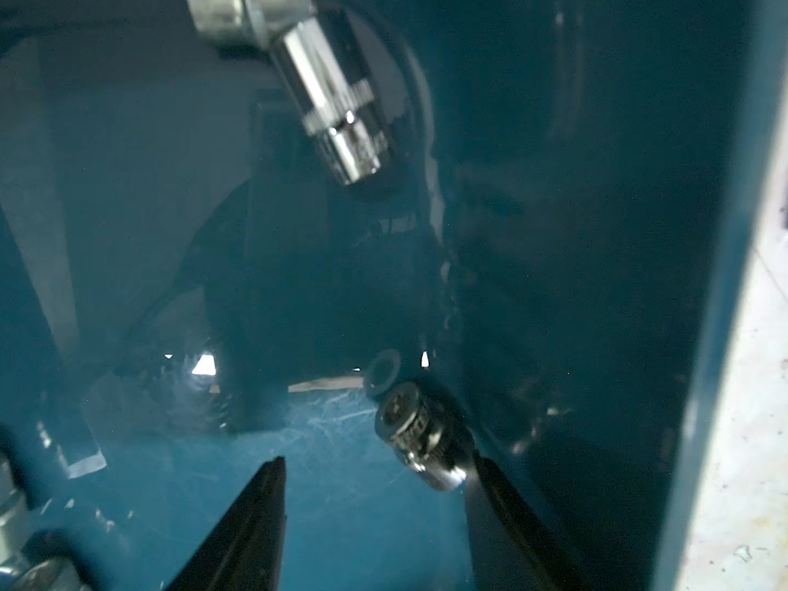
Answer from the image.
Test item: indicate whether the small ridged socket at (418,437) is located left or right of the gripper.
I'd say right.
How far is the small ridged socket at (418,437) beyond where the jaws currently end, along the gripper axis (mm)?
12 mm more.
